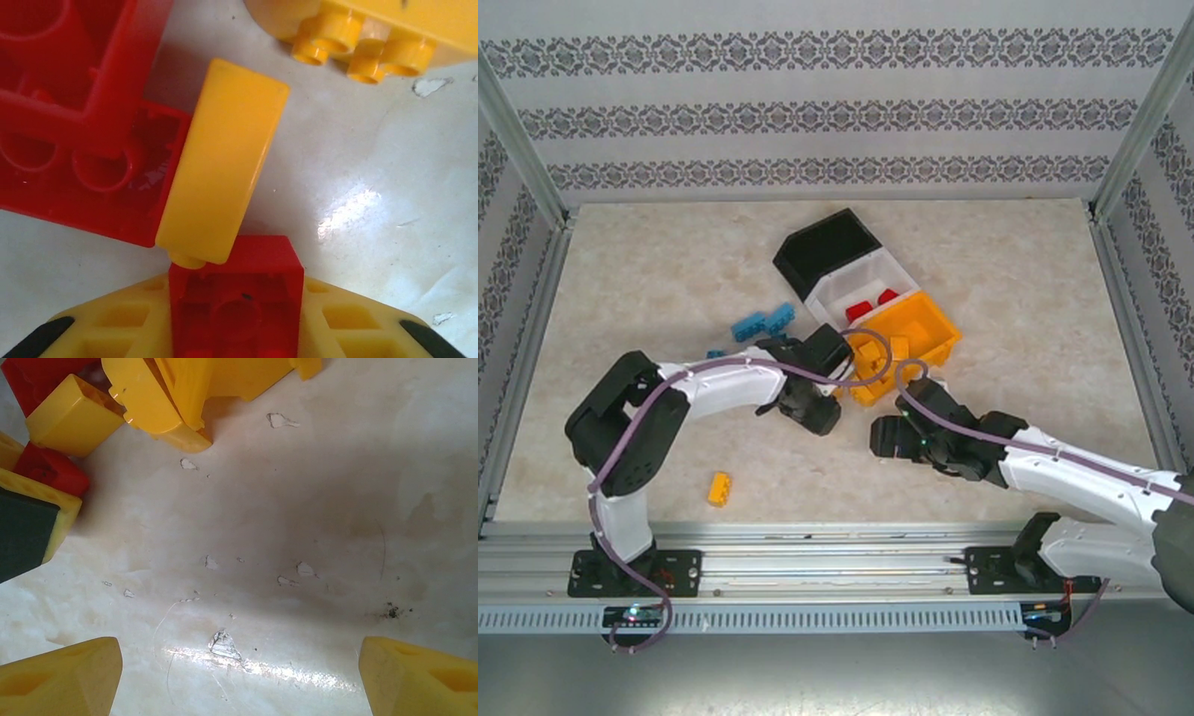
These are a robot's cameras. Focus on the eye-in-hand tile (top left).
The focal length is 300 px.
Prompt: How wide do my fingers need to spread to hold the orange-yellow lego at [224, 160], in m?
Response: 0.015 m

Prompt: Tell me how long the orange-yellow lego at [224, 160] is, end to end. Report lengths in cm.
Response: 4.3 cm

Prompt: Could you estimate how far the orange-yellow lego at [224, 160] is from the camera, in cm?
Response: 5.6 cm

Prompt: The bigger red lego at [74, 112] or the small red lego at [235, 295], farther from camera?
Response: the small red lego

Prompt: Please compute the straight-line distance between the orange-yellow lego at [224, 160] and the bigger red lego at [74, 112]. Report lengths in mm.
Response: 26 mm

